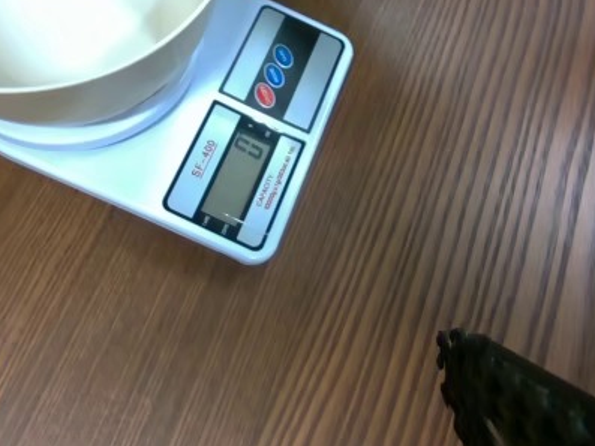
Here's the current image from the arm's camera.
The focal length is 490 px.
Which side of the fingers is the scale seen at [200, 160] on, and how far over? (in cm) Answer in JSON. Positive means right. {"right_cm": -1.5}
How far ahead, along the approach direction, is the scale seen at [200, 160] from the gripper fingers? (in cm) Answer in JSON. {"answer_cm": 16.5}
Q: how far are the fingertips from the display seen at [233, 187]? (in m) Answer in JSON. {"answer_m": 0.163}
